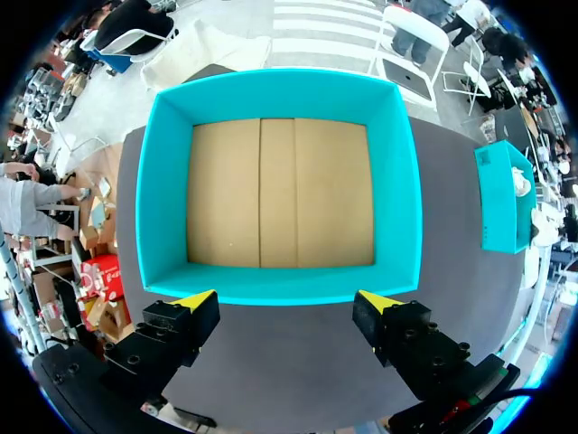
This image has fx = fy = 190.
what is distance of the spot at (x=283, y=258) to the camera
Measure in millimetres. It's about 331 millimetres away.
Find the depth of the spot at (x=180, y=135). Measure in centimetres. Somewhere near 28.5 centimetres.
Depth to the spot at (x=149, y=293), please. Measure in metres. 0.336 metres, roughly.
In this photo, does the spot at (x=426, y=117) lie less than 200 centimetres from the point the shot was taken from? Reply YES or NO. YES
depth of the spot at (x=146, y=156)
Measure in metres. Estimated at 0.204 metres.
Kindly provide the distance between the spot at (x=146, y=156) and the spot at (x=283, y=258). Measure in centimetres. My estimate is 27.6 centimetres.
